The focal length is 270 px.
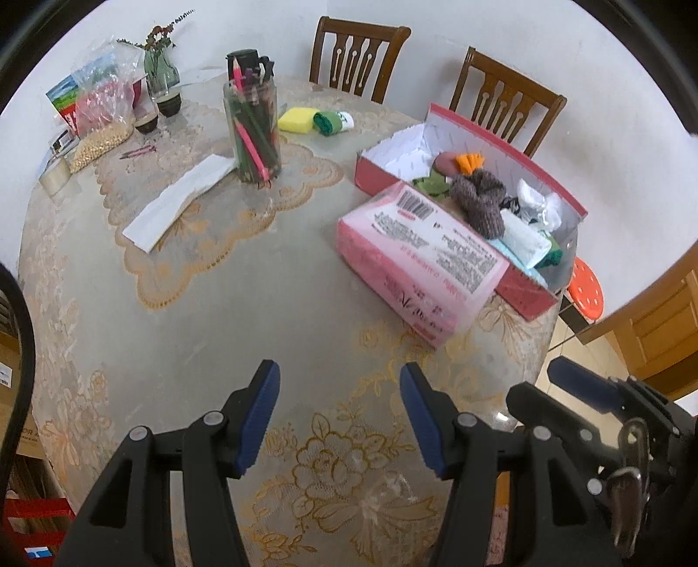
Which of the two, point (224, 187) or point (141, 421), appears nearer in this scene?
point (141, 421)

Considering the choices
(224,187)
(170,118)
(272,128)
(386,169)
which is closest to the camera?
(272,128)

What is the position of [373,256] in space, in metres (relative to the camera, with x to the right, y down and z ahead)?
(0.029, -0.034, 0.216)

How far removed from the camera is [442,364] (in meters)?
0.222

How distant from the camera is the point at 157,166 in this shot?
1.105 ft

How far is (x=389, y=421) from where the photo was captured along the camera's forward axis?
19.7 centimetres

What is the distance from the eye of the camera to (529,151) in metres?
0.659

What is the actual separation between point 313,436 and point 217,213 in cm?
26.4

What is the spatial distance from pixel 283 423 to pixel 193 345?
0.106 metres

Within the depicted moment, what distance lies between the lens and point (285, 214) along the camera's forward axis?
29.0 cm

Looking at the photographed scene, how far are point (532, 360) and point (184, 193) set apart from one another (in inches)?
17.80

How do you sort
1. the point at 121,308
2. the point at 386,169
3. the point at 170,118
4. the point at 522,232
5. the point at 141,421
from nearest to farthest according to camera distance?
1. the point at 141,421
2. the point at 121,308
3. the point at 522,232
4. the point at 386,169
5. the point at 170,118

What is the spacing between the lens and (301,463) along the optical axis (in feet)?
0.582

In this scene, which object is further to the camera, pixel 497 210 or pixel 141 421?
pixel 497 210

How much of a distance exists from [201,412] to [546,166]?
129.2 centimetres

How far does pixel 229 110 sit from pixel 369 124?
28.6 centimetres

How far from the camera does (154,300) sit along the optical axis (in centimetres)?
23.0

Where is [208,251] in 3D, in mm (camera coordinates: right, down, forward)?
(-139, -49, 261)

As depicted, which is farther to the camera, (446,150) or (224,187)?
(446,150)

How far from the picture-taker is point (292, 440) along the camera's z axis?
0.608ft

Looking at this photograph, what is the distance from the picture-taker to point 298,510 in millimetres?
158

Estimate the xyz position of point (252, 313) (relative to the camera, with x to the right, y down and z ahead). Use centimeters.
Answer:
(-7.7, 1.4, 23.3)

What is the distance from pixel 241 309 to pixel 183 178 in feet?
0.810
